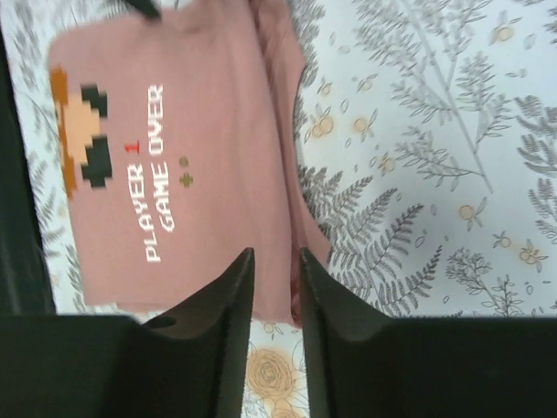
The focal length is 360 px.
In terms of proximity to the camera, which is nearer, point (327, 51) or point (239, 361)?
point (239, 361)

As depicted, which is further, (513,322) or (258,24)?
(258,24)

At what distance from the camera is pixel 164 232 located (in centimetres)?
28.2

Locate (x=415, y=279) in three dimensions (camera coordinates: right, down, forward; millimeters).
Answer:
(90, 46, 235)

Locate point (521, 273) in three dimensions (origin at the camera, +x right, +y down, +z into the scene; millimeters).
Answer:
(145, 39, 211)

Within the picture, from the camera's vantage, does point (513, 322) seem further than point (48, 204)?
No

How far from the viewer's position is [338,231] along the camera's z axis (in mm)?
253

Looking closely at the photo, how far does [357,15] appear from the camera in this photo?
0.242 m

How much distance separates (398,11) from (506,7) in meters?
0.061

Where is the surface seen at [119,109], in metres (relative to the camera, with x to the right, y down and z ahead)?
(-0.123, -0.077, 0.278)

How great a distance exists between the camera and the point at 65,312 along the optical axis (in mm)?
371

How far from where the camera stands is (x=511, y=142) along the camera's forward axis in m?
0.210

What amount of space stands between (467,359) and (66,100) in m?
0.338

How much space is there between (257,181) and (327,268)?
0.262 ft

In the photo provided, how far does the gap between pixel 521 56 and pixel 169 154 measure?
0.238 m

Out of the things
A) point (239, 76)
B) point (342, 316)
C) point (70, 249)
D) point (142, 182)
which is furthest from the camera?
point (70, 249)

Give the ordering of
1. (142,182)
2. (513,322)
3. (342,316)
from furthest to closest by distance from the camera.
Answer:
(142,182), (342,316), (513,322)

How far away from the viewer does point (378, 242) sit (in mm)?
243

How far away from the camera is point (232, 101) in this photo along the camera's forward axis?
0.840 feet

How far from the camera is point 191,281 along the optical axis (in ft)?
0.930

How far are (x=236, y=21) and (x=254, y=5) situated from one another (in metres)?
0.028

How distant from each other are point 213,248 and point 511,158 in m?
0.206

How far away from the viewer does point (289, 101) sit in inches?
10.28
